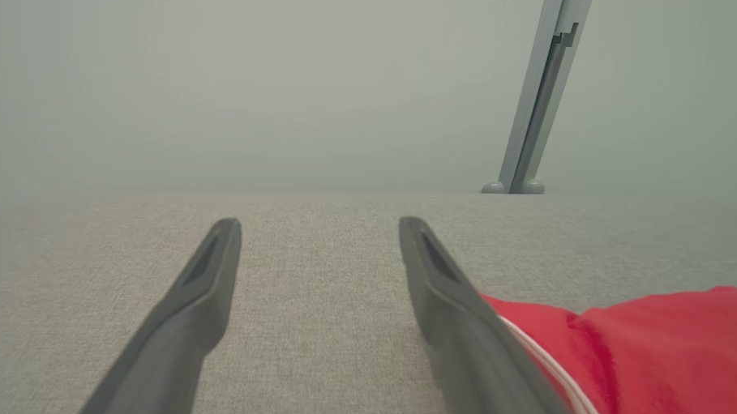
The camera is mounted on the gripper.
What's the distance from my viewpoint to the metal post seen at <552, 54>, in inches? Number only.
=> 25.7
Depth comparison between pixel <367, 231> and pixel <640, 303>: which is farther?
=> pixel <367, 231>
How far away does pixel <387, 224> sit from the point where this was shot, in inches? Number only.
=> 13.5
How do pixel <584, 100> and pixel <26, 334> compare, which is closer to the camera?
=> pixel <26, 334>
What distance separates pixel <251, 273> from the camera, in inches? Number only.
=> 10.6
If I'm looking through this camera, how far away is pixel <477, 123>, in inches? Number only.
=> 26.8
Using depth, how far is pixel <251, 273> from the metal post seen at <552, 54>, in inches? Number only.
=> 23.9
What's the spatial distance between pixel <640, 303> and pixel <387, 224>, in inches? Number only.
=> 7.0
